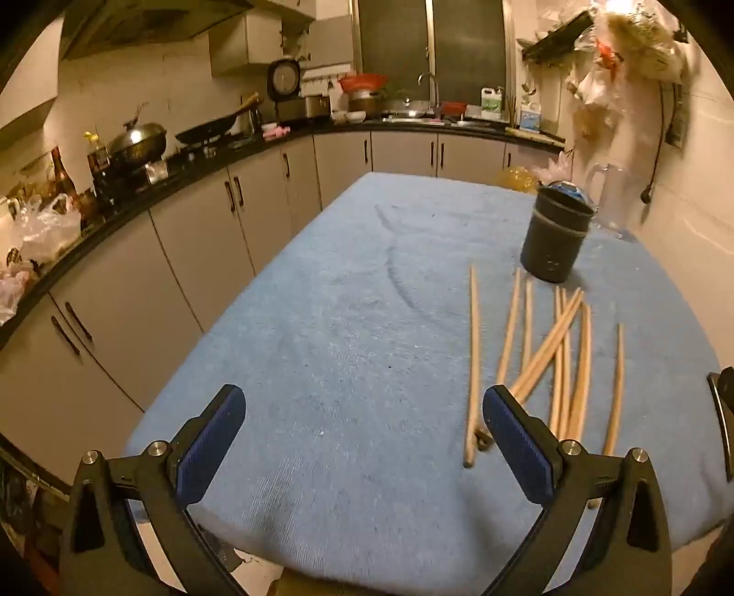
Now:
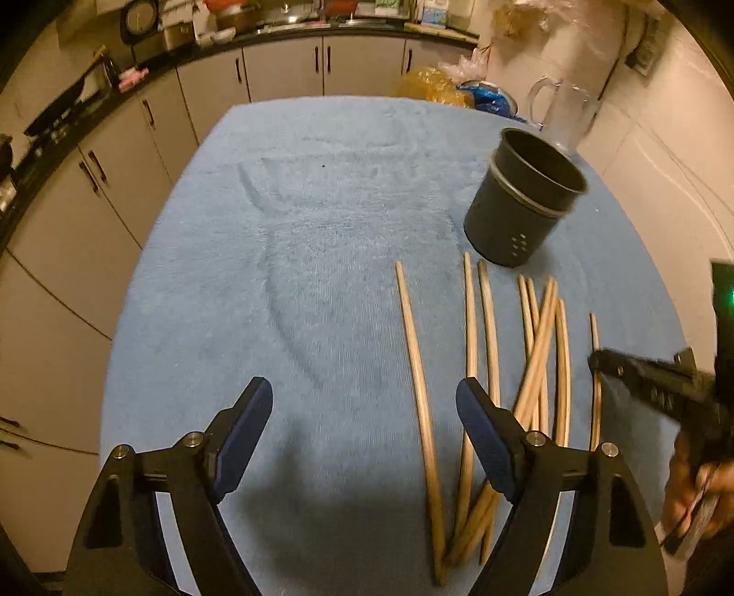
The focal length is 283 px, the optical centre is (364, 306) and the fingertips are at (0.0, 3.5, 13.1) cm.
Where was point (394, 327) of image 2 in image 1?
[464, 292]
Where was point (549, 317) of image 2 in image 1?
[574, 306]
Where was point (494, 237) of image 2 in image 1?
[536, 257]
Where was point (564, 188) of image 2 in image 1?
[581, 214]
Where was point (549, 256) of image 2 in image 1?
[584, 284]
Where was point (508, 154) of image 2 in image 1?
[544, 200]
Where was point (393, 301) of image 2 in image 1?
[466, 281]
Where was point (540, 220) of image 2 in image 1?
[566, 239]
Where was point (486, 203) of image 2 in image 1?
[531, 235]
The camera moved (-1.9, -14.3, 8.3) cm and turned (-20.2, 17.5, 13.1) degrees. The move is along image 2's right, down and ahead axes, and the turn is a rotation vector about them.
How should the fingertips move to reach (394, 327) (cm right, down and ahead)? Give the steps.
Match in image 1: (464, 292)
Lens distortion: small
Corrected for the turn = (464, 292) rotated by (20.2, -17.5, -13.1) degrees = (361, 176)
Shift in y = 176 - 327 = -151 px
Pixels from centre = 176 - 306 = -130 px
Depth = (focal length × move down - pixels from centre × move ahead) / shift = (283 × (-14.3) - (-130) × 8.3) / (-151) = (-4046.9 - (-1079)) / (-151) = -2967.9 / (-151) = 19.7 cm
Right of the camera = (x - centre x) × depth / focal length = (394 - 364) × 19.7 / 283 = 2.1 cm
Down from the camera = (y - centre y) × depth / focal length = (327 - 306) × 19.7 / 283 = 1.5 cm
From the fingertips = (right, down, depth) - fingertips = (2.1, 1.5, 19.7) - (0.0, 3.5, 13.1) = (2.1, -2.0, 6.6) cm
Would the fingertips close on that exact spot? no
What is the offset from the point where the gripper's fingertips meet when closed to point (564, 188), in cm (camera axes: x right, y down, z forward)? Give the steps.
Match in image 1: (581, 214)
Lens distortion: too large to triangulate
Depth ≈ 13.4 cm
Right of the camera ≈ 12.6 cm
Down from the camera ≈ -7.5 cm
From the fingertips = (right, down, depth) - fingertips = (12.6, -7.5, 13.4) - (0.0, 3.5, 13.1) = (12.6, -11.0, 0.3) cm
Would the fingertips close on that exact spot? no
